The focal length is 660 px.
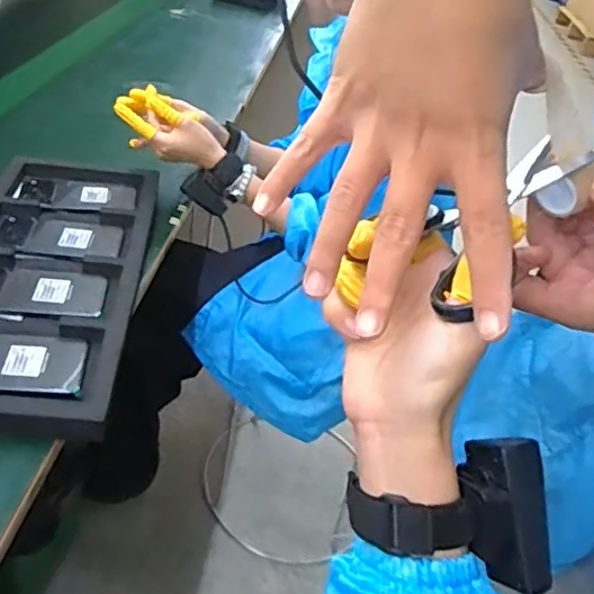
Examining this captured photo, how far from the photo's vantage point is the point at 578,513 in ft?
1.91

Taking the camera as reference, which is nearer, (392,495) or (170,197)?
(392,495)

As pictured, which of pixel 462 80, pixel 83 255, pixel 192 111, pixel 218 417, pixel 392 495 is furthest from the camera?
pixel 218 417

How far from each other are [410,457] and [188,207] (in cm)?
66.1

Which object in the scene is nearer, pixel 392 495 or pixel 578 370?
pixel 392 495

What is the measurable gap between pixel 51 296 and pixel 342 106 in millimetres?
506

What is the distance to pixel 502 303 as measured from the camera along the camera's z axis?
293 millimetres

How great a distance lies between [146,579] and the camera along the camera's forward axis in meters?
1.24

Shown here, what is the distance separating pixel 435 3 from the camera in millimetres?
270

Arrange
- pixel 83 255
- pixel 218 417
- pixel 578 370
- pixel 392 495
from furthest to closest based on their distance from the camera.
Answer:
pixel 218 417
pixel 83 255
pixel 578 370
pixel 392 495

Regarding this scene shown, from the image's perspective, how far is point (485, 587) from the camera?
0.35 meters

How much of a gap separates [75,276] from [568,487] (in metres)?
0.53

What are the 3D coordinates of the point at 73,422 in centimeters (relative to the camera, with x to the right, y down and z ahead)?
(-20.1, 11.0, 58.3)

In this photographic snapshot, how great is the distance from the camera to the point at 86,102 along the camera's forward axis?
1.13 m

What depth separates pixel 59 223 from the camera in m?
0.82

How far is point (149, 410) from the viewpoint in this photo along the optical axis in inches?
48.79

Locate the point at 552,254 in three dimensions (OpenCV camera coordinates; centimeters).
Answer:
(15.0, -2.8, 41.7)

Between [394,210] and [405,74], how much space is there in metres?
0.06

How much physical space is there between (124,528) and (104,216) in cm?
69.7

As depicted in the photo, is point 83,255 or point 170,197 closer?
point 83,255

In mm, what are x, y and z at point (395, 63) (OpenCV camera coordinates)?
(43, -105, 292)

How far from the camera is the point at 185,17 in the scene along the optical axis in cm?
167.0

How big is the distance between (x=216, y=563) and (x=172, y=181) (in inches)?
29.58
